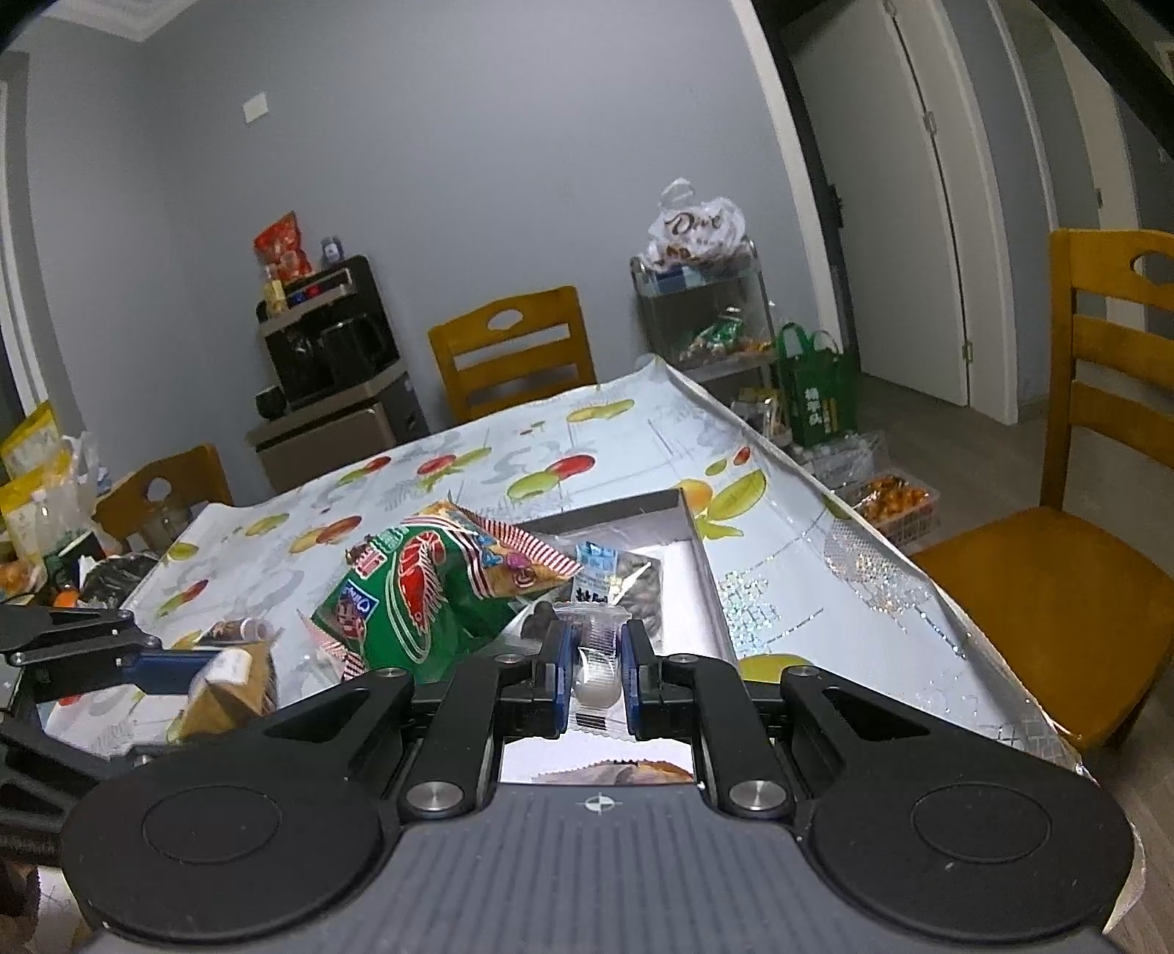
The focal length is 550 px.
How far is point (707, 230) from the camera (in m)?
1.269
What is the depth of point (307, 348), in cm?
140.9
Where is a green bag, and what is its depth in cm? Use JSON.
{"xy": [417, 595], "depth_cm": 23.4}
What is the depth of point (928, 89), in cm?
142.0
